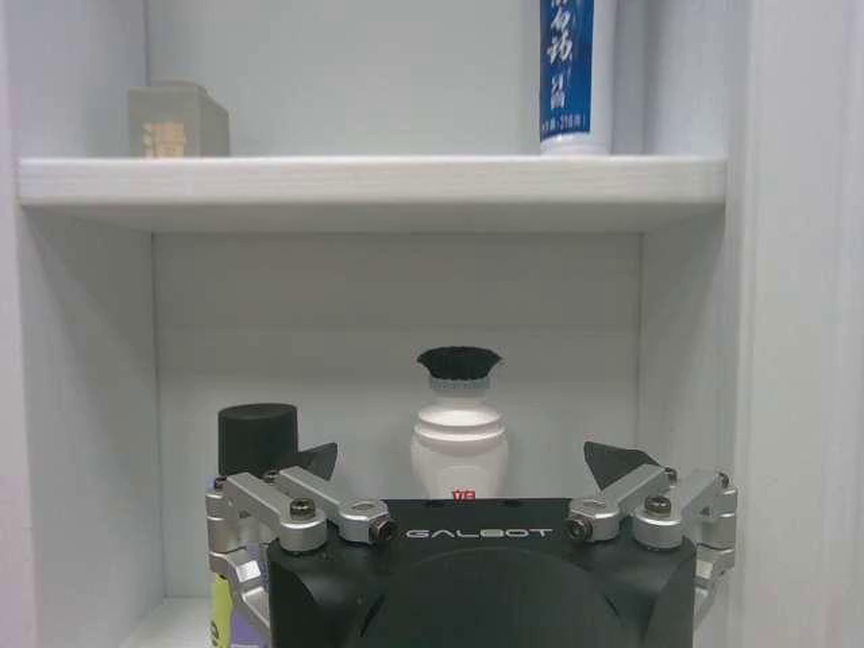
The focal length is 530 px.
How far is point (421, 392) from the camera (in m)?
0.295
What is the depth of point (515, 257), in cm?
28.9
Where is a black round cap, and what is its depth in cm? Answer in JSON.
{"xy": [254, 451], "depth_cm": 22.6}
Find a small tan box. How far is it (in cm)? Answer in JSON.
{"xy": [177, 123], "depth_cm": 22.0}
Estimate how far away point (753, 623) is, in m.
0.170
